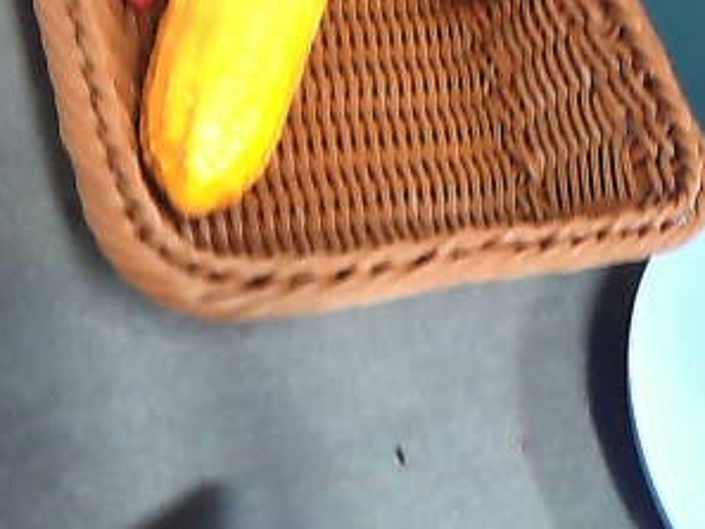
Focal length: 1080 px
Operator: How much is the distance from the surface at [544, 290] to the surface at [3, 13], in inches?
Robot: 8.0 inches or so.
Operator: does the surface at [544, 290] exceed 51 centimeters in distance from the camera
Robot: No
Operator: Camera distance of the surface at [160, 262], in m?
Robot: Approximately 0.273 meters.
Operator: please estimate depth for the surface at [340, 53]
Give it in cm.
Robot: I'd estimate 38.7 centimeters.
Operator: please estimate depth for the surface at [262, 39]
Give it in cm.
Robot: The surface at [262, 39] sits about 32.1 centimeters away.
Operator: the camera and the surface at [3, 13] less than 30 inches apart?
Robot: Yes
